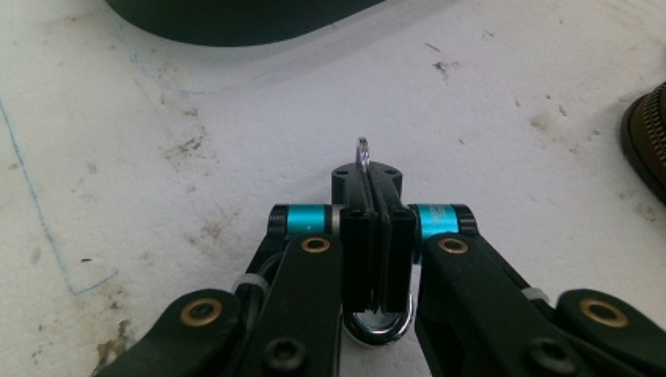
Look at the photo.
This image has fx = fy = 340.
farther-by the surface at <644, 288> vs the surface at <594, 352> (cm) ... 6.7
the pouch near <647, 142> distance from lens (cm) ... 13.6
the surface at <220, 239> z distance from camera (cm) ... 11.6
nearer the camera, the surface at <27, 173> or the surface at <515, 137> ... surface at <27, 173>
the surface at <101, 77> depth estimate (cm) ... 14.6
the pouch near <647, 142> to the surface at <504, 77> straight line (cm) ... 6.2
